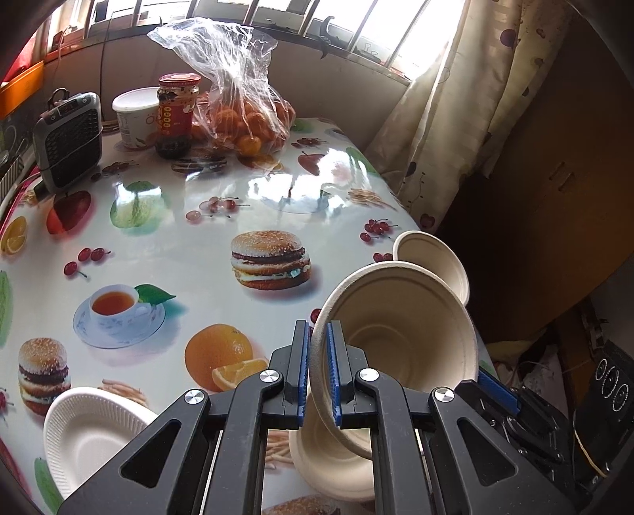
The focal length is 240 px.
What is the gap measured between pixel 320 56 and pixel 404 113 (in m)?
0.296

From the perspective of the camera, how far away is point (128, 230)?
225 mm

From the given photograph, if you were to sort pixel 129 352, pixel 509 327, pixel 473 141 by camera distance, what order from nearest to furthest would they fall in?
pixel 129 352 → pixel 473 141 → pixel 509 327

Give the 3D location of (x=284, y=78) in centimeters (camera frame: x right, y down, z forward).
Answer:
(-7.7, -46.5, 47.1)

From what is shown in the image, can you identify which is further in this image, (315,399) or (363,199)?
(363,199)

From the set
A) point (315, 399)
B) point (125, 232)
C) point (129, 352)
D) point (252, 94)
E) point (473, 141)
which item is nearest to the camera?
point (315, 399)

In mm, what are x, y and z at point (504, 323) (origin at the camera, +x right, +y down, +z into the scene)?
(770, 235, 758)

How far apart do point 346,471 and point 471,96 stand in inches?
27.70

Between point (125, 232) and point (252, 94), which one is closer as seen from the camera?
point (125, 232)

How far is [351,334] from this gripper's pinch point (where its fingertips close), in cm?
5.0

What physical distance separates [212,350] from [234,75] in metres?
0.416

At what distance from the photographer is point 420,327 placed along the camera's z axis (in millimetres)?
175

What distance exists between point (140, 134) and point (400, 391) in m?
0.462

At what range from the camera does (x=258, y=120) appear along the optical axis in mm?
346

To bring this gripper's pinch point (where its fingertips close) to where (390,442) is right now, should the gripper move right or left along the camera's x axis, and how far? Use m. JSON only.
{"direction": "right", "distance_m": 0.020}

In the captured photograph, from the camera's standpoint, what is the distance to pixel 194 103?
0.276m

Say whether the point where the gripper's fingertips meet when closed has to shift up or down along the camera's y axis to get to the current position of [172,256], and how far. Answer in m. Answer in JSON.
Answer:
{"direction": "up", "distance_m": 0.045}

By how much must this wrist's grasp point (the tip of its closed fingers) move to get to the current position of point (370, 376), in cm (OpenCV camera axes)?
(2.0, 0.5, -5.1)

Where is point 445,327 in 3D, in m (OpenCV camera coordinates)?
(0.099, 0.047, 0.163)

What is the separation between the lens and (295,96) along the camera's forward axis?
1.717 ft

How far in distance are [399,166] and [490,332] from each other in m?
0.768

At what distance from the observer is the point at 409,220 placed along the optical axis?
42.0cm

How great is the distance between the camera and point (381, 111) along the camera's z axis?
0.637 metres

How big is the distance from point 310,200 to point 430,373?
0.291m

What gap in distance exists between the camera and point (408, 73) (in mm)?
585

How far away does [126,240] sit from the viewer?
0.717 feet

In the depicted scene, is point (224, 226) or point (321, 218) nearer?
point (224, 226)
